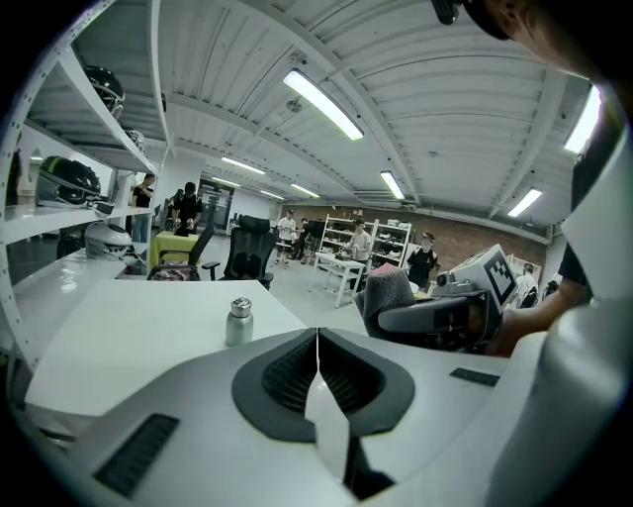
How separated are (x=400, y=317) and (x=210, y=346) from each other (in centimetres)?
44.7

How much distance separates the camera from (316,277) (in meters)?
3.909

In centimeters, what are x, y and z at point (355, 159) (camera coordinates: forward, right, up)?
(290.8, 85.8, 207.7)

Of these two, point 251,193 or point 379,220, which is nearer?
point 379,220

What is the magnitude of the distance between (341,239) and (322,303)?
2.927 meters

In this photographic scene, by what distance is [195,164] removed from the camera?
382.9cm

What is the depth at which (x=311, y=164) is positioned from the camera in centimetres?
322.5

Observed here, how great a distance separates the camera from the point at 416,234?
3825 mm

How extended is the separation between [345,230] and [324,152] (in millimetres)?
2562

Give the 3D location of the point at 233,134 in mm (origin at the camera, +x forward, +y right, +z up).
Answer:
(2534, -1829, 2672)

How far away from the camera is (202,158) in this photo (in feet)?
12.817

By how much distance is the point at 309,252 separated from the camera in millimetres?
5398

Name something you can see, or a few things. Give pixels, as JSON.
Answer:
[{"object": "ceiling strip lights", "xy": [321, 104]}]

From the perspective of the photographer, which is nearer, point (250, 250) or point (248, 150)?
point (250, 250)

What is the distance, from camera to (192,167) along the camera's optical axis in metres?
3.796

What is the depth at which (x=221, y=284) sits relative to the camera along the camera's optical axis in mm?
670

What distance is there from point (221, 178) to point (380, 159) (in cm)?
545.4

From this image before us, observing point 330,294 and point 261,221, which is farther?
point 330,294
